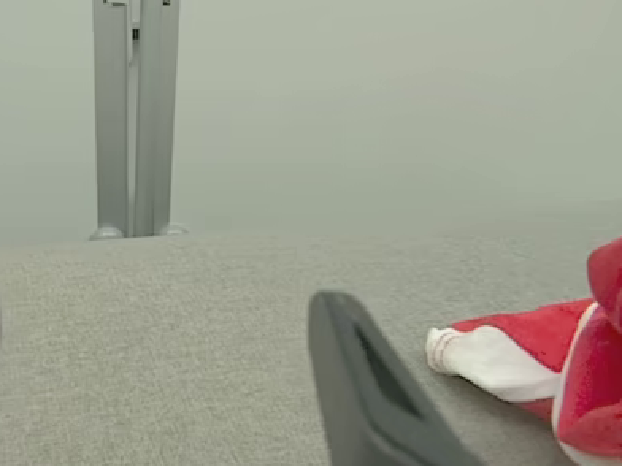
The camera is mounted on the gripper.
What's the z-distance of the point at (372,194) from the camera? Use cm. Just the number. 90.7
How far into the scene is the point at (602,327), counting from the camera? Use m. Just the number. 0.270
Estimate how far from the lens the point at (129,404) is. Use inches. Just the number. 12.5
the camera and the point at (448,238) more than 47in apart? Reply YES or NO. NO.
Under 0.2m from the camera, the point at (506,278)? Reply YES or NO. NO.
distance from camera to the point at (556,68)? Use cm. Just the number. 92.9
